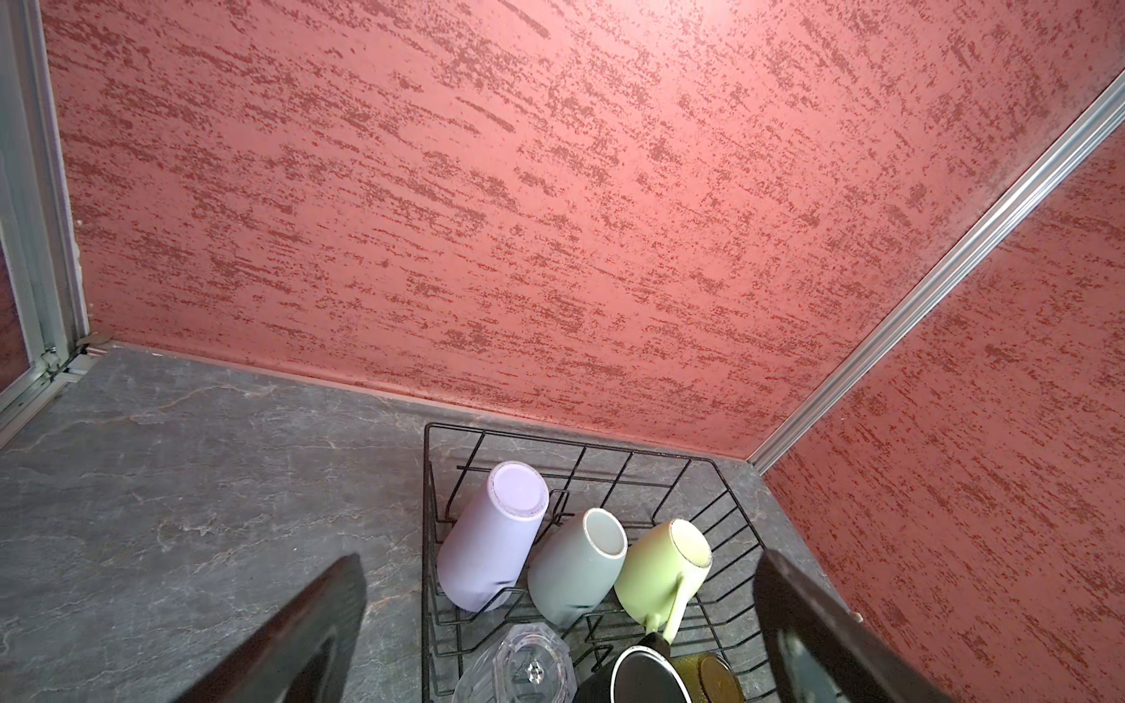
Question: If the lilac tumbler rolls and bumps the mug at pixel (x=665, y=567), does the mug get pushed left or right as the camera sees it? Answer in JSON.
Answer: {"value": "right"}

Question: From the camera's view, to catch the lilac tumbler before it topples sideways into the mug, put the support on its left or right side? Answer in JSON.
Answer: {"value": "right"}

